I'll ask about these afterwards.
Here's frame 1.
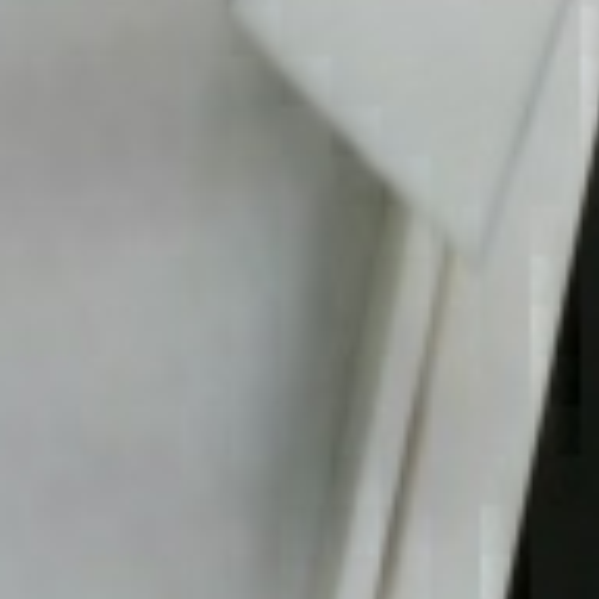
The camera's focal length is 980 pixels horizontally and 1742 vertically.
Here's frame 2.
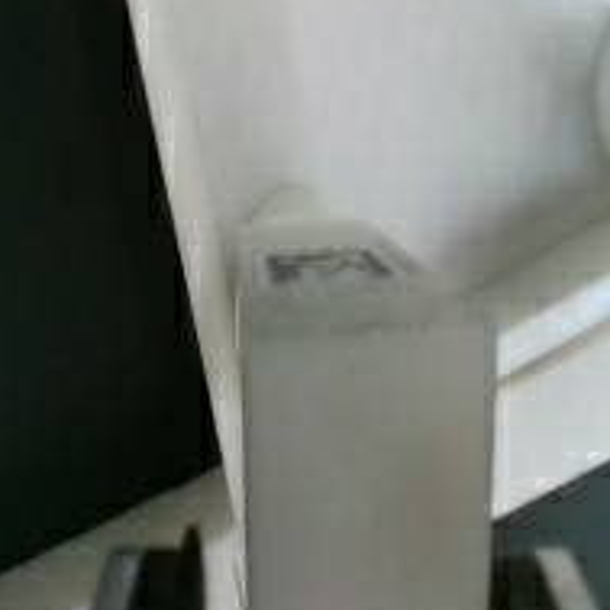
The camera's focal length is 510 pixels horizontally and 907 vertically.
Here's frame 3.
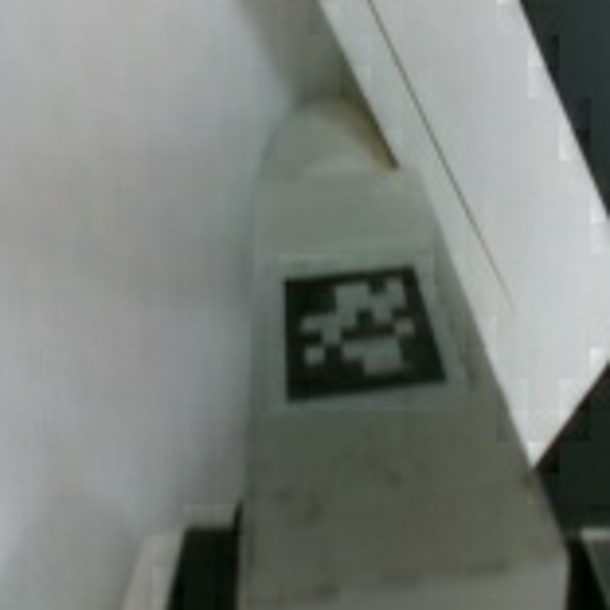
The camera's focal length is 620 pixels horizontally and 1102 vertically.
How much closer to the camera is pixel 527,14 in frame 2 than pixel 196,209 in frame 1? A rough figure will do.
0.04 meters.
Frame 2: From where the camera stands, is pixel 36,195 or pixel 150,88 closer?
Pixel 150,88.
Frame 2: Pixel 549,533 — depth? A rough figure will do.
About 0.17 meters.
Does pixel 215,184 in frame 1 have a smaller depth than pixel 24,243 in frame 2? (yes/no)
No.
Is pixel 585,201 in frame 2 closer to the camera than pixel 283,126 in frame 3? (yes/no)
No.
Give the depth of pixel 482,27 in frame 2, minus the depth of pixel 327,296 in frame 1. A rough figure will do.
-0.04 meters.
